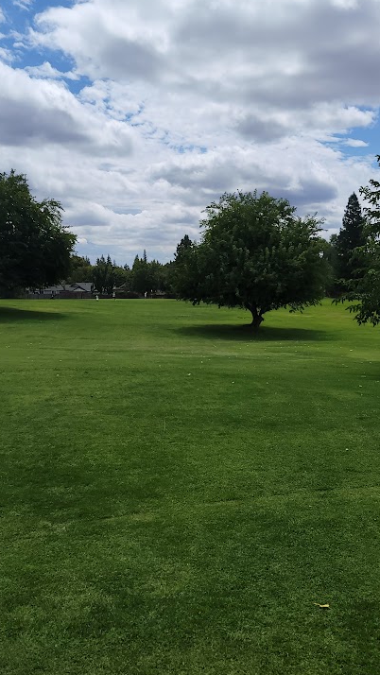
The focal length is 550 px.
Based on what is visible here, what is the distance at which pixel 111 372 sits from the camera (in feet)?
45.6

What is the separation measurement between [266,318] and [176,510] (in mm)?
50094

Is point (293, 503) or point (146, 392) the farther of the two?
point (146, 392)

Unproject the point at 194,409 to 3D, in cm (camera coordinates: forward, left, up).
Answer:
(1045, -9, -135)

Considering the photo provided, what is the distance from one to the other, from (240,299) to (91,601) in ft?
105

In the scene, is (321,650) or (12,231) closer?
(321,650)

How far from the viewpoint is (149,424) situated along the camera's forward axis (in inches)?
374

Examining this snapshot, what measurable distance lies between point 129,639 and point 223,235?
3325 centimetres

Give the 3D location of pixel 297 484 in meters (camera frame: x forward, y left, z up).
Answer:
(7.27, -1.40, -1.90)

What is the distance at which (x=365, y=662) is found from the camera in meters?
3.95

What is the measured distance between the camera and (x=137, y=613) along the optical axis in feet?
14.9

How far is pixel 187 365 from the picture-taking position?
16.1 m

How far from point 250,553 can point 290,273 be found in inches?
1191

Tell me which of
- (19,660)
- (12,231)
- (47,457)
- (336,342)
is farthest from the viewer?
(12,231)

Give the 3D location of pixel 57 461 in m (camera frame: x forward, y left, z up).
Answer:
(7.92, 1.86, -1.73)

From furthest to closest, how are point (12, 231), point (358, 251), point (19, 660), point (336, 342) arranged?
point (12, 231)
point (336, 342)
point (358, 251)
point (19, 660)

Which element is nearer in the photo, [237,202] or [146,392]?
[146,392]

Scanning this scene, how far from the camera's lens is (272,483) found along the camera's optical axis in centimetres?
729

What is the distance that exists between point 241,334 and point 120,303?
35899 millimetres

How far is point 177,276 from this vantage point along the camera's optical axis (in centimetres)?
3764

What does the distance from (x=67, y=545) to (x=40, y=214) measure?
42.7 meters

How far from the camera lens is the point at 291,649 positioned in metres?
4.10

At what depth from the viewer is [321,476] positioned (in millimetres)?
7525
